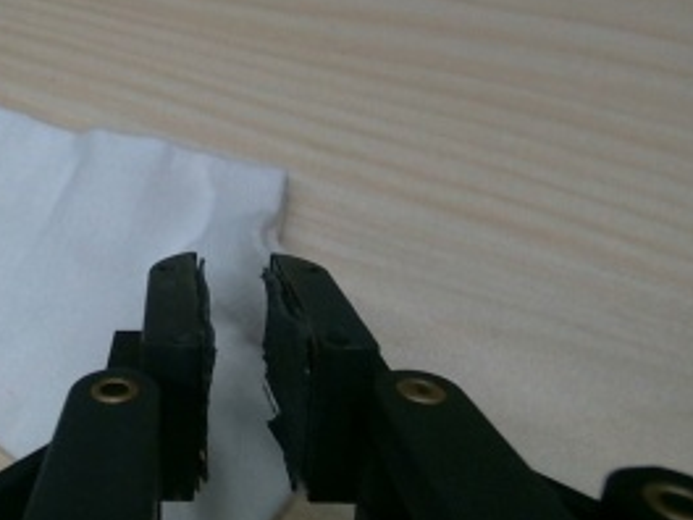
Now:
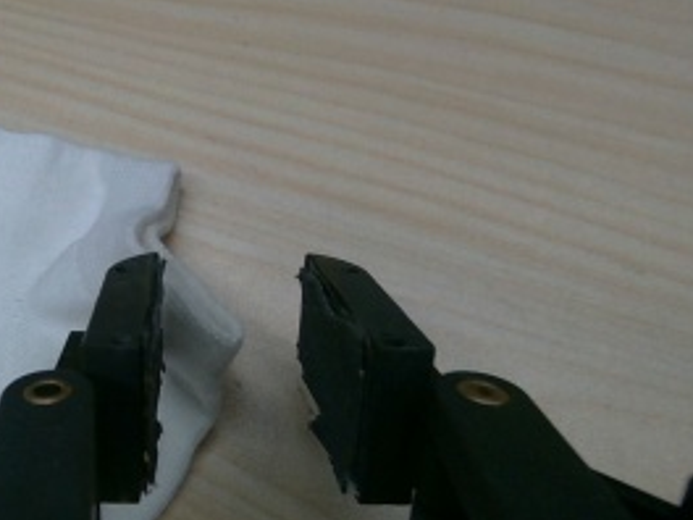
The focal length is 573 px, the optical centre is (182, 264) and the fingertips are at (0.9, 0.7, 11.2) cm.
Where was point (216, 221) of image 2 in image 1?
[322, 227]
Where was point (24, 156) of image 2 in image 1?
[136, 158]
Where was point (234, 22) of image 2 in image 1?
[331, 30]
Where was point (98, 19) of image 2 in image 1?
[195, 25]
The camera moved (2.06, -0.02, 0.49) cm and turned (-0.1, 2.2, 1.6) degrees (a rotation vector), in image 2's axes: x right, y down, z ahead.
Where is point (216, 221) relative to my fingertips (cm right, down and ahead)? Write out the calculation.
Same point in image 1: (322, 227)
Lens distortion: small
With the camera's turn undone = (322, 227) rotated by (0.1, -2.2, -1.6) degrees = (298, 223)
Shift in x = 298 - 216 = 82 px
Pixels from centre = 298 - 182 = 116 px
Depth = (focal length * move right - pixels from centre * move ahead) / shift = (573 * 2.06 - 116 * 0.49) / 82 = (1180.38 - 56.84) / 82 = 1123.54 / 82 = 13.7 cm
Right of the camera = (x - centre x) * depth / focal length = (216 - 182) * 13.7 / 573 = 0.8 cm
Down from the camera = (y - centre y) * depth / focal length = (221 - 264) * 13.7 / 573 = -1.0 cm
From the fingertips = (right, down, depth) - fingertips = (0.8, -1.0, 13.7) - (0.9, 0.7, 11.2) = (-0.1, -1.7, 2.5) cm
If I closed now, would that point be between the fingertips? no
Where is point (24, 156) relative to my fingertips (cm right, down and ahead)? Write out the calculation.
Same point in image 1: (136, 158)
Lens distortion: small
With the camera's turn undone = (136, 158) rotated by (0.1, -2.2, -1.6) degrees = (111, 158)
Shift in x = 111 - 24 = 87 px
Pixels from centre = 111 - 182 = -71 px
Depth = (focal length * move right - pixels from centre * move ahead) / shift = (573 * 2.06 - (-71) * 0.49) / 87 = (1180.38 - (-34.79)) / 87 = 1215.17 / 87 = 14.0 cm
Right of the camera = (x - centre x) * depth / focal length = (24 - 182) * 14.0 / 573 = -3.9 cm
Down from the camera = (y - centre y) * depth / focal length = (156 - 264) * 14.0 / 573 = -2.6 cm
From the fingertips = (right, down, depth) - fingertips = (-3.9, -2.6, 14.0) - (0.9, 0.7, 11.2) = (-4.8, -3.3, 2.8) cm
If I closed now, would that point be between the fingertips? no
